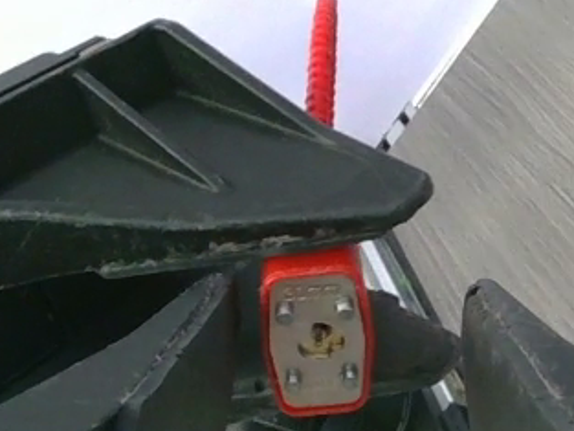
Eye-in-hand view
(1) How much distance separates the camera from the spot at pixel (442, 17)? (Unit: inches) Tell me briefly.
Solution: The distance between the lens and the spot at pixel (442, 17) is 27.5 inches.
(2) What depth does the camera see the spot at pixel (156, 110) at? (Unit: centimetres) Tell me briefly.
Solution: The spot at pixel (156, 110) is at a depth of 17.4 centimetres.
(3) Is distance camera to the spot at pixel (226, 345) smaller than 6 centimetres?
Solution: no
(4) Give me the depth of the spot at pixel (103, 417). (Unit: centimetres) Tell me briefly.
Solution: The distance from the camera to the spot at pixel (103, 417) is 8.4 centimetres.
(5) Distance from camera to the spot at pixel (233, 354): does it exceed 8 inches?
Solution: no
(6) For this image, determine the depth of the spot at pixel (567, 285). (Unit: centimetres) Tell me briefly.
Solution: The spot at pixel (567, 285) sits 43.7 centimetres from the camera.
